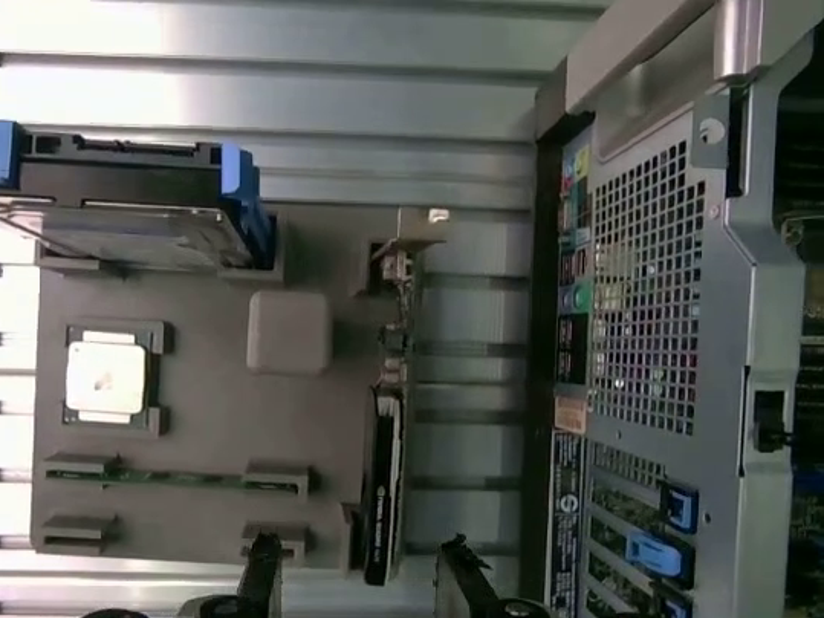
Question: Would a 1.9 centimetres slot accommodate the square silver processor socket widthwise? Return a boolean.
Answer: false

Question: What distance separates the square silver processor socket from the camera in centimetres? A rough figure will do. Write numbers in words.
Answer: thirty-three centimetres

